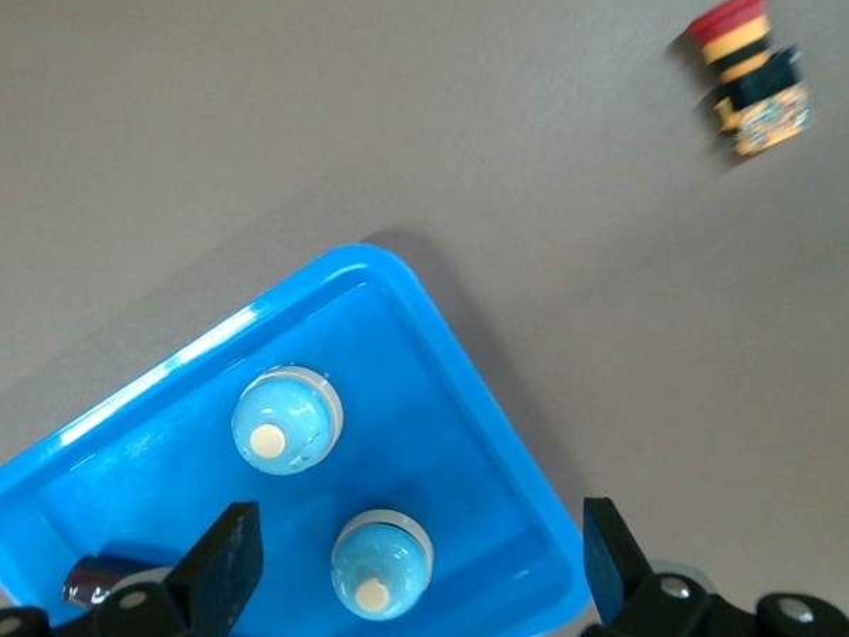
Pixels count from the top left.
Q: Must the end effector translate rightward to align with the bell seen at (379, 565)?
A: no
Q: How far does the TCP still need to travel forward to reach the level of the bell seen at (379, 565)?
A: Around 0.146 m forward.
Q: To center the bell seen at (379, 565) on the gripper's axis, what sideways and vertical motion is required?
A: It's 0.033 m left and 0.108 m down in the gripper's frame.
